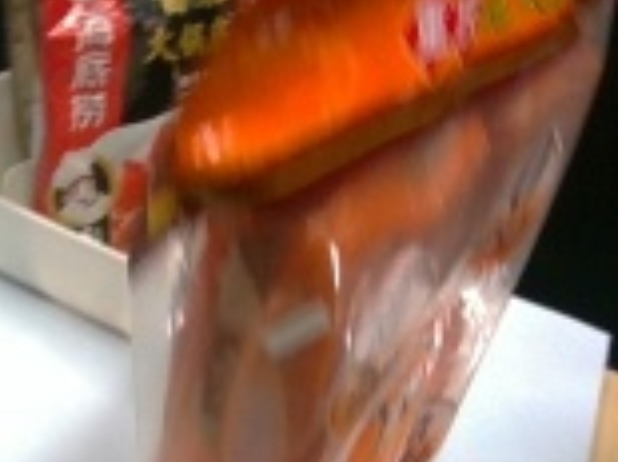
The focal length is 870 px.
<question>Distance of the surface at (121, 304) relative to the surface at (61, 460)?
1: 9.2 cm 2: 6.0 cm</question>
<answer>1</answer>
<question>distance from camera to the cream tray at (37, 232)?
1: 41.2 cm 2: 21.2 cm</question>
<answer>1</answer>
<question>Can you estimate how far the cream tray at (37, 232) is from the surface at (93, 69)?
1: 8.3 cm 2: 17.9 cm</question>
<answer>1</answer>
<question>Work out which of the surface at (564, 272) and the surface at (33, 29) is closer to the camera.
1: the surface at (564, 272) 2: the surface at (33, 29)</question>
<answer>2</answer>
